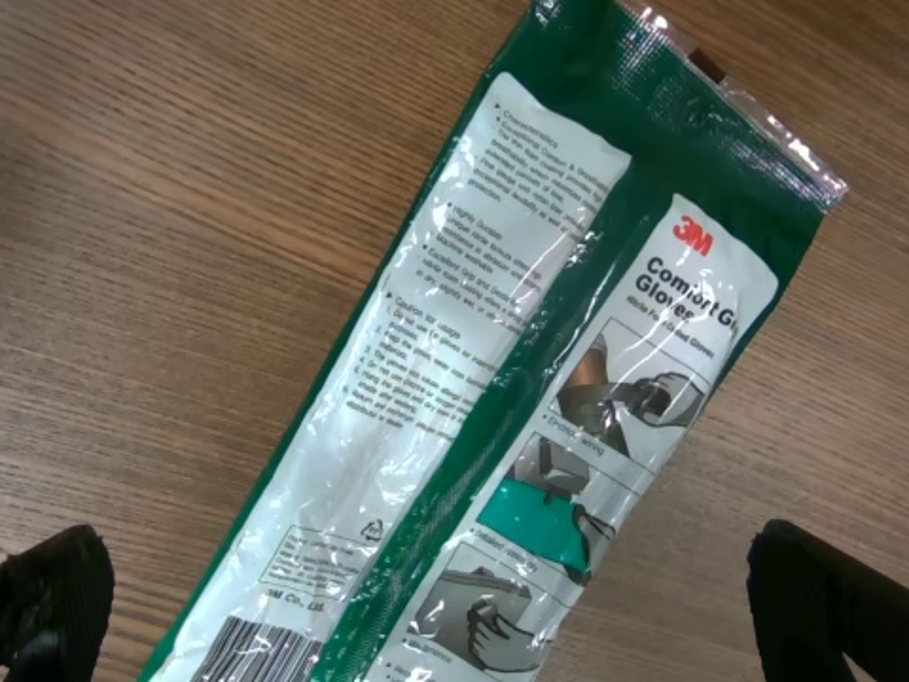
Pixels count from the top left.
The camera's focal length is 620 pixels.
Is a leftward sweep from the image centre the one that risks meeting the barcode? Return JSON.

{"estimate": "yes"}

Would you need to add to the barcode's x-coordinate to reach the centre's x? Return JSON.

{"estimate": "yes"}

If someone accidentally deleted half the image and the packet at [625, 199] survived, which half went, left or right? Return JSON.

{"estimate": "left"}

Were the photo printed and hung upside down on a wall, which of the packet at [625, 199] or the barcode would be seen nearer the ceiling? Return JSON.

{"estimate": "the barcode"}

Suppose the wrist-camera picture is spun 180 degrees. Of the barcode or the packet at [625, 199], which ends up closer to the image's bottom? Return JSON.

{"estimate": "the packet"}

